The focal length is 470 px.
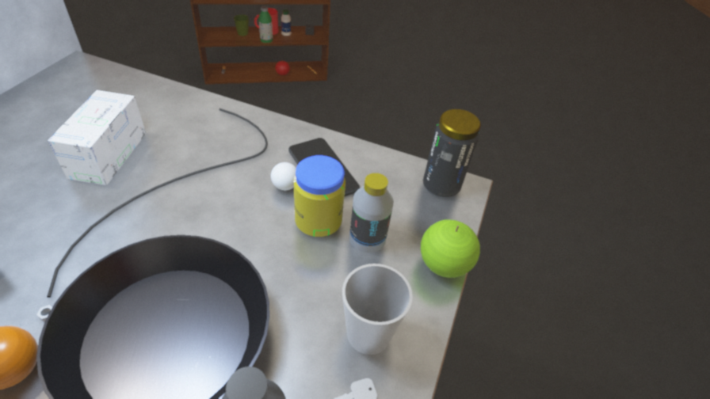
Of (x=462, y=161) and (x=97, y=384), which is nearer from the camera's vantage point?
(x=97, y=384)

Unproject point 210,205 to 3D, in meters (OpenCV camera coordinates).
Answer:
(-0.216, 0.009, 0.694)

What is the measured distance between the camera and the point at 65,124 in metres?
0.68

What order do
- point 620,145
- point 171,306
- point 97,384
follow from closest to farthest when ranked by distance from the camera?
point 97,384
point 171,306
point 620,145

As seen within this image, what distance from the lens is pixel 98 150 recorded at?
2.201ft

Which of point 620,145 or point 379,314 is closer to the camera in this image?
point 379,314

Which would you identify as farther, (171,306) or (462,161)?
(462,161)

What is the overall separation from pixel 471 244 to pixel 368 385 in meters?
0.22

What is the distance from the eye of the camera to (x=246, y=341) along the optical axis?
0.55m

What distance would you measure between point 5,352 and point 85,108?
0.38 metres

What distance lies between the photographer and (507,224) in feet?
5.72

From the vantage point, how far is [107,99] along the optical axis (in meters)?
0.73

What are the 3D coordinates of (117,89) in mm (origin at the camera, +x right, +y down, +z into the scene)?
(-447, -208, 876)

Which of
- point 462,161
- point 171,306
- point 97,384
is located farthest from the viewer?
point 462,161

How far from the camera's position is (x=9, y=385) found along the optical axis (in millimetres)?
477

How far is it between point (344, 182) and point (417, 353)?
23.8cm

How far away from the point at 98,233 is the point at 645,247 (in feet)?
5.88

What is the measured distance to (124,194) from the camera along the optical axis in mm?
696

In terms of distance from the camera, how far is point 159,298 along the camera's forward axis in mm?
578

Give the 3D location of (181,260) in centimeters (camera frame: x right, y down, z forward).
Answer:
(-22.6, 8.0, 60.4)

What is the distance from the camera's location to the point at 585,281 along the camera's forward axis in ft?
5.21

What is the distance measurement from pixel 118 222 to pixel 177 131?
21.0cm

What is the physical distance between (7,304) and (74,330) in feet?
0.36
